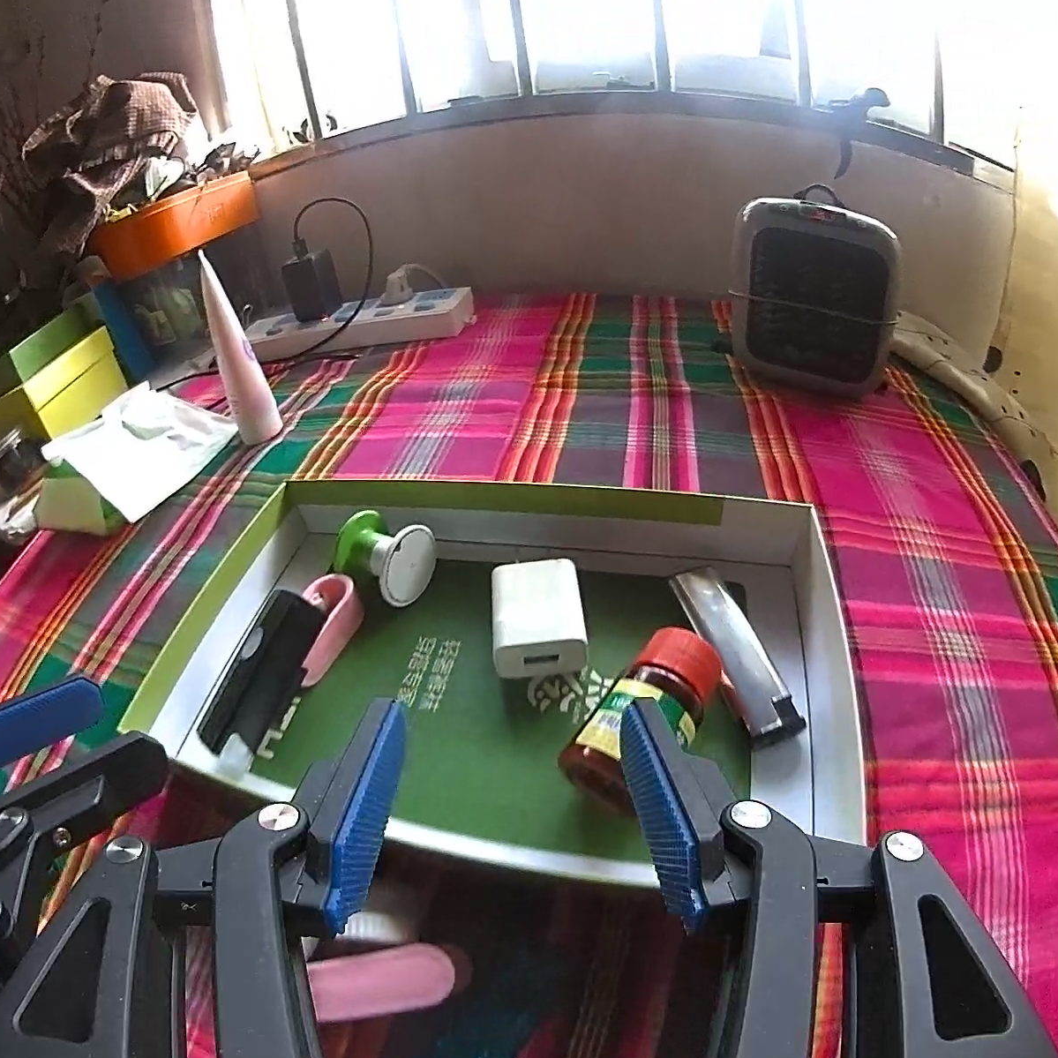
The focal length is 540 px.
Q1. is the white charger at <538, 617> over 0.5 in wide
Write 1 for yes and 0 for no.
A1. 1

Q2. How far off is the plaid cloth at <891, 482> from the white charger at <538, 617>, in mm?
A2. Approx. 229 mm.

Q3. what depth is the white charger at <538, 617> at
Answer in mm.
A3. Approx. 189 mm.

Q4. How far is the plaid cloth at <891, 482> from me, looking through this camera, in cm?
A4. Approx. 25.2 cm.

